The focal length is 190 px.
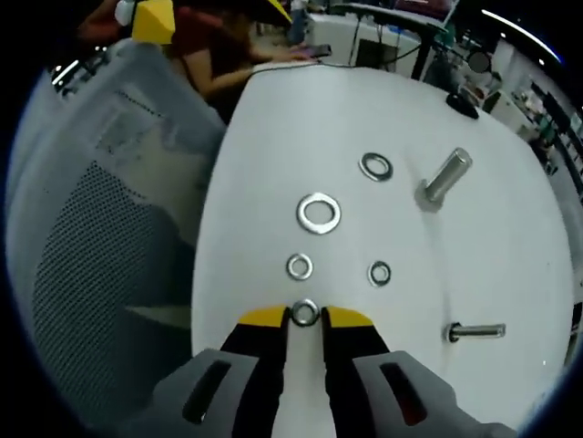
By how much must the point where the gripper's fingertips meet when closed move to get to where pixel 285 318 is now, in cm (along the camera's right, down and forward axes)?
(-1.1, -1.2, -3.4)

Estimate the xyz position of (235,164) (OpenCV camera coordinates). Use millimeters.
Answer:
(-63, -58, 180)

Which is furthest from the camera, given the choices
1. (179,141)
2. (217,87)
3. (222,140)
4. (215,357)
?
(217,87)

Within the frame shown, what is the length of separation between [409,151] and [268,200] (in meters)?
0.173

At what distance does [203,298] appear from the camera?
0.414 ft

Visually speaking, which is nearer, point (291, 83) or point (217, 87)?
point (291, 83)

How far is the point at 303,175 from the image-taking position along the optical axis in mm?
173

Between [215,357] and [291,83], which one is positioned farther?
[291,83]

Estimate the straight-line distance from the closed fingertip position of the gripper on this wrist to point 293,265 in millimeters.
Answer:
34

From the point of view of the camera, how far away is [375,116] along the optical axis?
219 millimetres

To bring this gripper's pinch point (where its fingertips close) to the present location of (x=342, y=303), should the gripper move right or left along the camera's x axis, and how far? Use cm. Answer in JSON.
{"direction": "right", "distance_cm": 2.8}

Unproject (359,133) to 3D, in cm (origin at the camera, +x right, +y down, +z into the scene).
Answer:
(7.1, -10.4, 20.0)

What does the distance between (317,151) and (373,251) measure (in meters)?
0.111

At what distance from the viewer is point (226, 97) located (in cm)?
43.6

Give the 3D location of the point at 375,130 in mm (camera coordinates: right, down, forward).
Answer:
(95, -112, 204)

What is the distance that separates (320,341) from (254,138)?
0.670ft

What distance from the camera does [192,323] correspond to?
0.386 ft

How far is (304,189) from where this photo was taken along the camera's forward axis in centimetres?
16.6

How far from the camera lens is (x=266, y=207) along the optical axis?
159 mm

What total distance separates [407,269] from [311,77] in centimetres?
33.3

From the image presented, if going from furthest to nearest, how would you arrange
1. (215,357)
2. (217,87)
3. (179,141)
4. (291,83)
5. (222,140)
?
(217,87)
(291,83)
(222,140)
(179,141)
(215,357)

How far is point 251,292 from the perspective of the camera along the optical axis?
130 millimetres

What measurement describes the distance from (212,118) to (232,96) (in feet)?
1.121

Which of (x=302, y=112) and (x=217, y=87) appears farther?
(x=217, y=87)

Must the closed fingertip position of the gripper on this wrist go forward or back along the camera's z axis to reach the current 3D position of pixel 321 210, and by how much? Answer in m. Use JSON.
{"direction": "forward", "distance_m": 0.032}

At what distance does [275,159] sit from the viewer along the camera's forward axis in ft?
0.597

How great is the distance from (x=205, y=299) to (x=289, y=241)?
80mm
